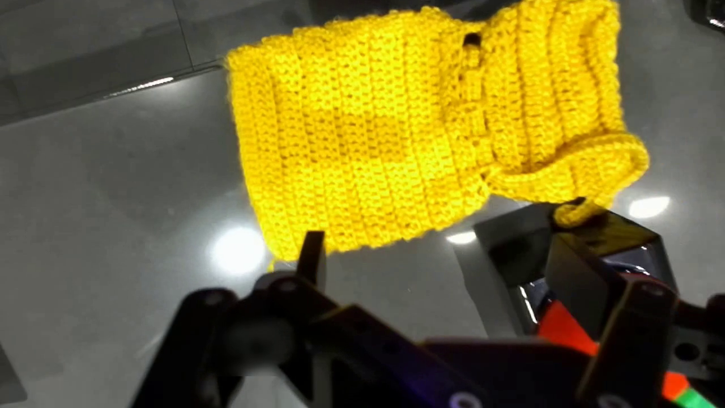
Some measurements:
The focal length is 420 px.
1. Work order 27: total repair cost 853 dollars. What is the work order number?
The work order number is 27.
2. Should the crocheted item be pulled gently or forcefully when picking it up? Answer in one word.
Gently
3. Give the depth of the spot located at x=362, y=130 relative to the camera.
11.7 inches
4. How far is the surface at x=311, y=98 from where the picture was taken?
11.6 inches
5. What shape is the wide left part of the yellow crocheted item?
It is roughly rectangular.
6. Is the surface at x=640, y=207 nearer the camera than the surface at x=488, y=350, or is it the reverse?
the surface at x=488, y=350
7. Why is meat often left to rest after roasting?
Resting lets the juices settle so that less liquid runs out when the meat is cut.
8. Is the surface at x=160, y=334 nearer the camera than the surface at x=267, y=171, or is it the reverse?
the surface at x=267, y=171
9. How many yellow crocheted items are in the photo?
There is one yellow crocheted item.
